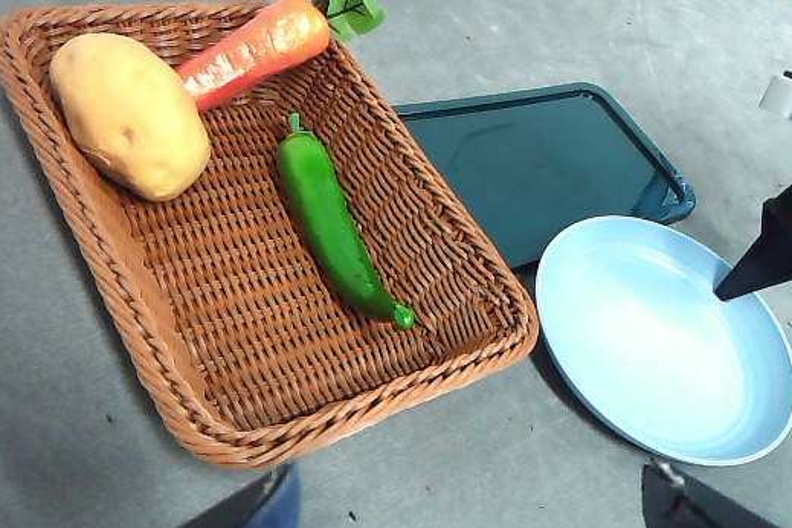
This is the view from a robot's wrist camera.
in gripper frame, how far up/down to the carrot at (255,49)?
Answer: up by 9.0 cm
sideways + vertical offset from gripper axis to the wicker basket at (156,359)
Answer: left by 13.1 cm, down by 3.5 cm
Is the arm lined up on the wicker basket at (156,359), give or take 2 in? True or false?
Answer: false
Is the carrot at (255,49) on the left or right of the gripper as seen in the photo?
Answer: left
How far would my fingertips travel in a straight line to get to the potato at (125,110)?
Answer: ~31.0 cm
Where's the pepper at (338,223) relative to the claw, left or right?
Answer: left
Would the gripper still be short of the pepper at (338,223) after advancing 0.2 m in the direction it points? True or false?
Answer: true
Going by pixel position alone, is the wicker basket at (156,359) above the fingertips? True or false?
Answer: true
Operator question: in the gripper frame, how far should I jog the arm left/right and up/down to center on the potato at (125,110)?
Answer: left by 17.3 cm, up by 5.9 cm
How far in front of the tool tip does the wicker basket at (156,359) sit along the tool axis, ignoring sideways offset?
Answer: ~15.1 cm
